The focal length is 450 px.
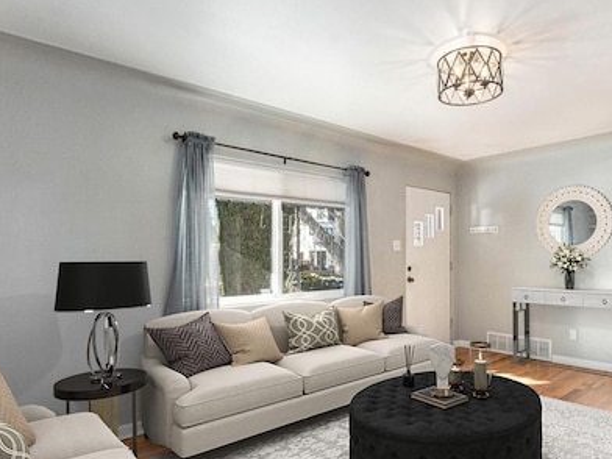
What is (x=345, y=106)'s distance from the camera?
399cm

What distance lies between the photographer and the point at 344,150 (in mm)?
4950

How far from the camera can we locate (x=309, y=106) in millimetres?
4020

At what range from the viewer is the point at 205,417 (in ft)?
9.16

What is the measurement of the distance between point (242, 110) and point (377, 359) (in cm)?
246

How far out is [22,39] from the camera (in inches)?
120

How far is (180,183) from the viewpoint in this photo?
3.72 m

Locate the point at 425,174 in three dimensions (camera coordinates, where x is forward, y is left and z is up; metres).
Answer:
(5.80, -1.58, 0.72)

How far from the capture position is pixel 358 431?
7.78 feet

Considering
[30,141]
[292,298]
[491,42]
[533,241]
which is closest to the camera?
[491,42]

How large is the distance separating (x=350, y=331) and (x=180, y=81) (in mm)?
2495

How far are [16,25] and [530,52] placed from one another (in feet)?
10.1

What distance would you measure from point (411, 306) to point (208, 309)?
2801mm

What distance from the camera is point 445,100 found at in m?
3.15

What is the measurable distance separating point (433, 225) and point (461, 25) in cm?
364

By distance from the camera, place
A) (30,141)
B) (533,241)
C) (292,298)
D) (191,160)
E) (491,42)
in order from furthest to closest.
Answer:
1. (533,241)
2. (292,298)
3. (191,160)
4. (30,141)
5. (491,42)

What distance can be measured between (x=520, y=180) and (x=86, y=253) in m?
4.86

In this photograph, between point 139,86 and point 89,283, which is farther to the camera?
point 139,86

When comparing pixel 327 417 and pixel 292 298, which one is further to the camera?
pixel 292 298

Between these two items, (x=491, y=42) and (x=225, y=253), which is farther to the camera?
(x=225, y=253)

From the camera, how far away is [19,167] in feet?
10.1

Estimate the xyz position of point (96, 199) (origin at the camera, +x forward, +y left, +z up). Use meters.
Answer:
(3.35, 1.46, 0.21)

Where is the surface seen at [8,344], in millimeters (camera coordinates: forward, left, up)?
(2993, 1833, -720)
